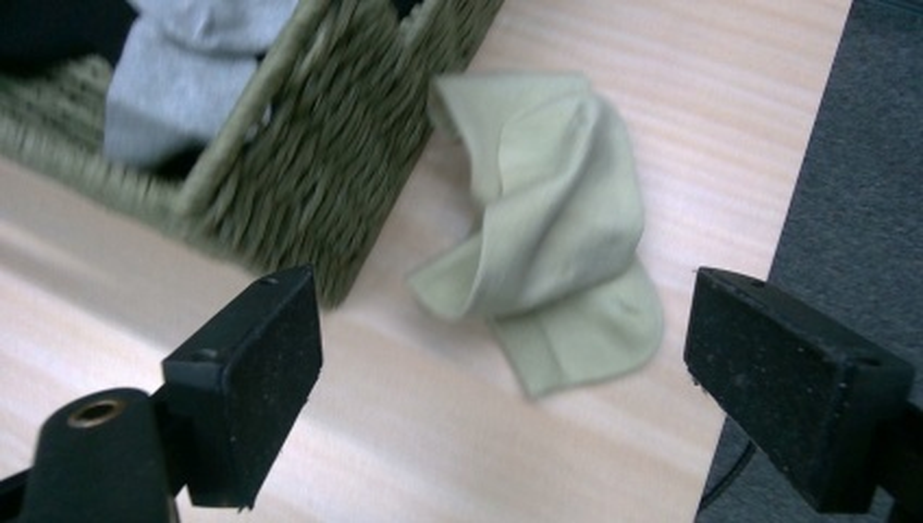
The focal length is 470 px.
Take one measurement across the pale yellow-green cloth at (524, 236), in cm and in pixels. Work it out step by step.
True size ≈ 14.1 cm
Edge pixels: (495, 74), (552, 391)
Size in the image = √((552 − 495)² + (391 − 74)²) = 322 px
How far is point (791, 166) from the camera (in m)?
0.22
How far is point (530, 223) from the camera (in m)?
0.17
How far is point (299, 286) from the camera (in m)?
0.09
